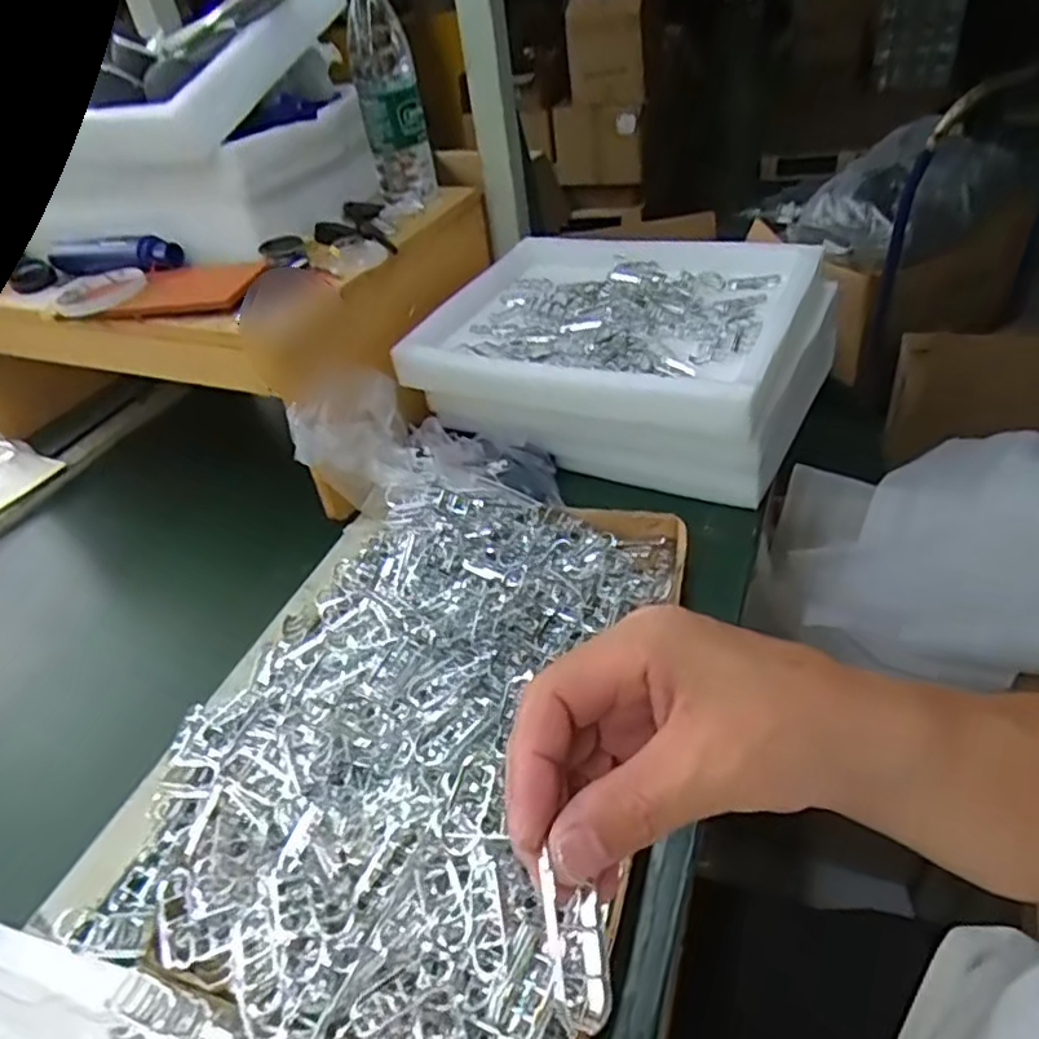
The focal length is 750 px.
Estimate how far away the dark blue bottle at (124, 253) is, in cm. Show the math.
Opposite edges: (47, 260), (183, 250)
Real span ≈ 14.0 cm
Span in the image = sqrt((183 - 47)^2 + (260 - 250)^2) = 136 px
Depth = focal length * real span / span in the image = 750 * 14.0 / 136 = 77.2 cm
